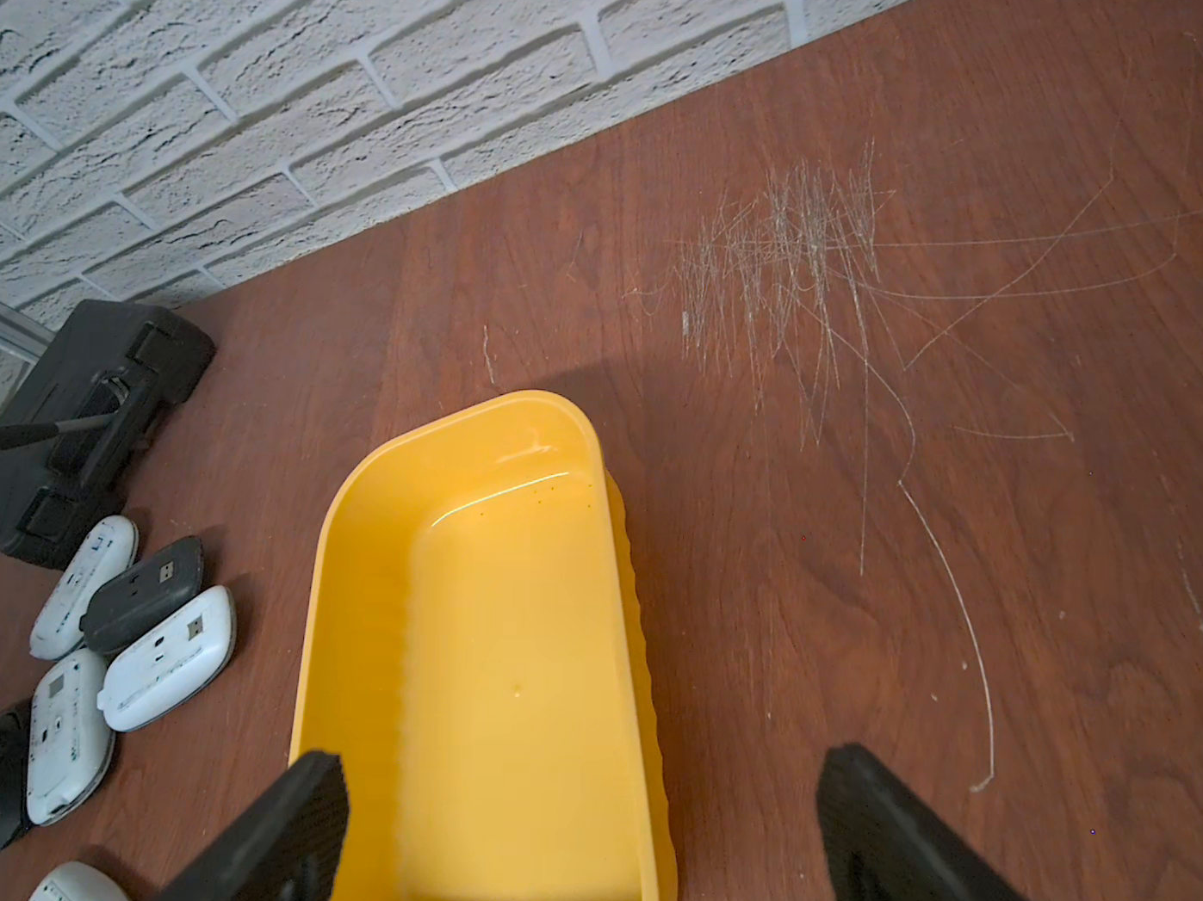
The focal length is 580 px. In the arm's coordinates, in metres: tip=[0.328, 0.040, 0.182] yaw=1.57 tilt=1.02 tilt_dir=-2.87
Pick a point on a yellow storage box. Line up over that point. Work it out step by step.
Yellow storage box: at (502, 662)
Going straight down, the gripper lands at: (758, 790)
Gap right in the image ≈ -0.125 m
Gap up in the image ≈ 0.054 m
Image right, in the arm's axes = (cos(yaw), sin(yaw)) = (cos(1.57), sin(1.57)) = (0.001, 1.000)
Image up, in the arm's axes = (-sin(yaw), cos(yaw)) = (-1.000, 0.001)
Move = gap right · image right + gap up · image up = -0.125 · (0.001, 1.000) + 0.054 · (-1.000, 0.001) = (-0.054, -0.125) m
New position = tip + move = (0.328, 0.040) + (-0.054, -0.125) = (0.274, -0.085) m
Distance to move = √((-0.054)² + (-0.125)²) = 0.136 m
Already lined up (within 0.02 m)? 0.136 ≥ 0.02, so no
